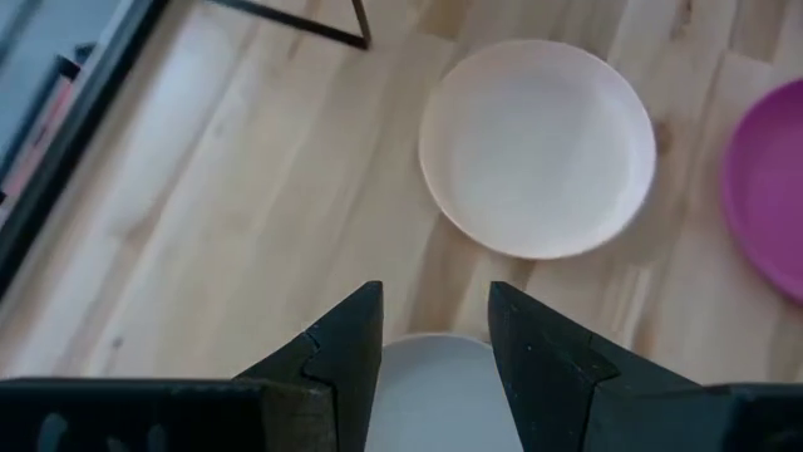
(1) I need to line up with the purple plate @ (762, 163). How far sideways?
(A) right: 283 mm
(B) left: 283 mm
Solution: A
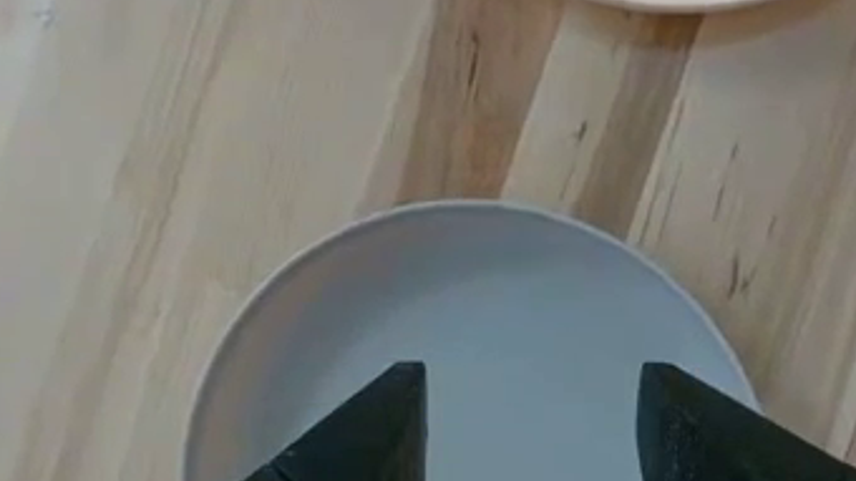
(2) I need to line up with the grey plate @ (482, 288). How far sideways (mm)?
Solution: left: 6 mm
